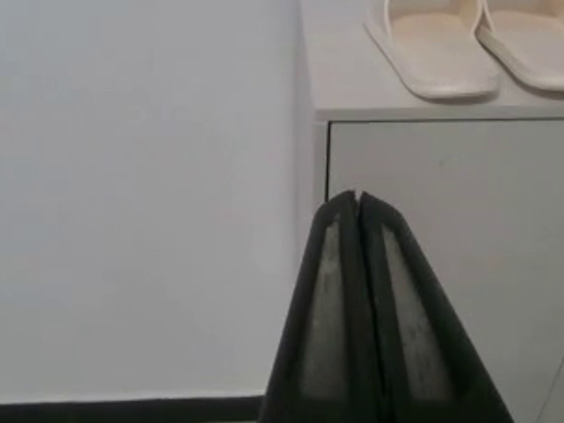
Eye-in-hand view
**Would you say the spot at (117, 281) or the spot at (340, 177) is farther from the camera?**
The spot at (117, 281).

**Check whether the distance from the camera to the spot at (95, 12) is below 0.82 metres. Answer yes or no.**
Yes.

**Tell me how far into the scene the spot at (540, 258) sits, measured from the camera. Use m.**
Approx. 0.441 metres.

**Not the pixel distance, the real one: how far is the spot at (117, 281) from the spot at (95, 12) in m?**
Approx. 0.331 metres.

